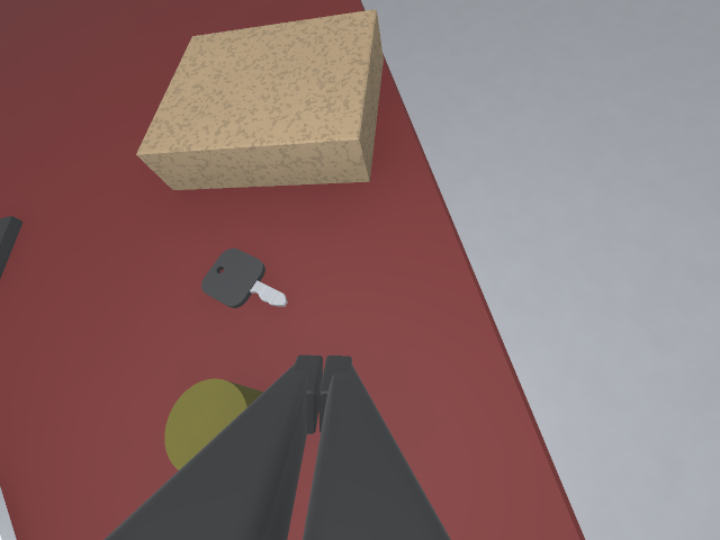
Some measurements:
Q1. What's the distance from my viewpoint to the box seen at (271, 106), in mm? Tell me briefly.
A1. About 176 mm from the camera.

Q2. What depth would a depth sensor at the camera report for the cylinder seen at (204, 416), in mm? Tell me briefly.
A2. I'd estimate 112 mm.

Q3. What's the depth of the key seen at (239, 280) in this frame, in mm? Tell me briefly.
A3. About 167 mm from the camera.

